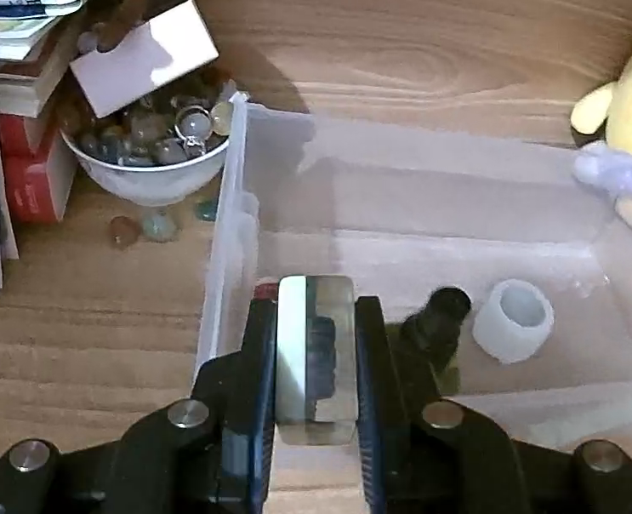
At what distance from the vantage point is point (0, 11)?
0.568ft

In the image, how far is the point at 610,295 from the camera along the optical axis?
0.304m

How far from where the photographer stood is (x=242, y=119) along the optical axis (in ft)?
0.783

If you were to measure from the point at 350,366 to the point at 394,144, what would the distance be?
184 millimetres

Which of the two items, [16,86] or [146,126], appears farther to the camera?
[146,126]

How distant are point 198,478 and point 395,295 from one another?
0.718ft

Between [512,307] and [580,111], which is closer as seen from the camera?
[512,307]

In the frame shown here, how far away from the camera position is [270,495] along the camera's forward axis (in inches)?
7.88

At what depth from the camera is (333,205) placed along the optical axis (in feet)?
0.979

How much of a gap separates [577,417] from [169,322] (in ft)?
0.620

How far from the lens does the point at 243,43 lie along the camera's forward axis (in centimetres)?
31.2

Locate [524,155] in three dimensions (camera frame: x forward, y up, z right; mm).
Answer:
(275, 55, 118)

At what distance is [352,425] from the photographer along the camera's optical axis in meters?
0.102

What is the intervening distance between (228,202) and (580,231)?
0.812ft

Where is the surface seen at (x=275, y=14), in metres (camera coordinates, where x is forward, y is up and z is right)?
(0.301, 0.150, -0.026)

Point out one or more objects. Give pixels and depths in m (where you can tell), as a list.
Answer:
- white ring (514, 320)
- clear block (316, 361)
- dark bottle (437, 322): 0.157 m
- small box (145, 56): 0.234 m

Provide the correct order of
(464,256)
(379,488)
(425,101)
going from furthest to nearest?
(425,101), (464,256), (379,488)

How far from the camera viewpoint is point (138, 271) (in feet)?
0.873
